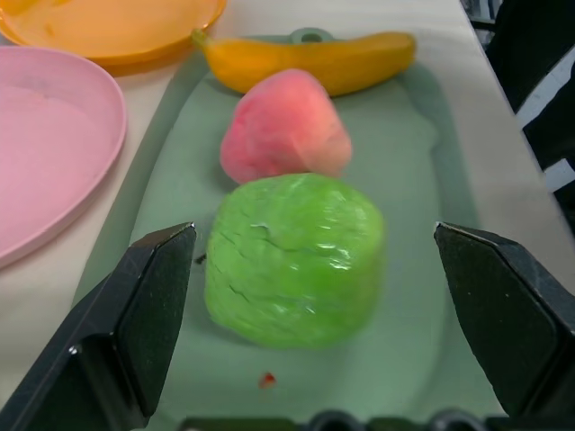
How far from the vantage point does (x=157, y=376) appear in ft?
0.24

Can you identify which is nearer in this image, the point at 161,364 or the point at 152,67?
the point at 161,364

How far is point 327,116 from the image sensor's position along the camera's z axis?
0.562 feet

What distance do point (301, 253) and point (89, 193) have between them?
0.13m

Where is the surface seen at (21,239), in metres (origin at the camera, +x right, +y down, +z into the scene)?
(-0.139, 0.013, 0.183)

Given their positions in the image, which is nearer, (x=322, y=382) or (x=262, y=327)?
(x=262, y=327)

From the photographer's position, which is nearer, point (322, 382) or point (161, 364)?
point (161, 364)

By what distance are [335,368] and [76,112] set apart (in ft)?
0.77

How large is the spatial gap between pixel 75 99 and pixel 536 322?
287mm

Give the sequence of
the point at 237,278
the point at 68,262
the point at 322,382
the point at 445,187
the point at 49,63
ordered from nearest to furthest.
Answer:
the point at 237,278
the point at 322,382
the point at 68,262
the point at 445,187
the point at 49,63

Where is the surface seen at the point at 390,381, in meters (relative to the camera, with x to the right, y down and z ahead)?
(0.043, 0.071, 0.150)

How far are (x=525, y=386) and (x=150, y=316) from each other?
0.07 metres

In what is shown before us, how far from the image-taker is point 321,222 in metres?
0.13

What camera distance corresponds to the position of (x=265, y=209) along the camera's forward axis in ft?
0.43

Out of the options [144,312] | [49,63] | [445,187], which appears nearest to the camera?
[144,312]

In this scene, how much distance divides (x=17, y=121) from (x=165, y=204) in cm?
13.4

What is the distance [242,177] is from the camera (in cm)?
18.5

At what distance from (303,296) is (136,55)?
0.780ft

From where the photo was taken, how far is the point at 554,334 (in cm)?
6.0

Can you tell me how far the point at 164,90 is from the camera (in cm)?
26.4

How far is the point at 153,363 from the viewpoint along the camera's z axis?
0.07m

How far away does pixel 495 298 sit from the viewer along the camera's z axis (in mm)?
76

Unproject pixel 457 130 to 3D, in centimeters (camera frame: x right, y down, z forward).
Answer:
(12.1, -6.0, 25.3)
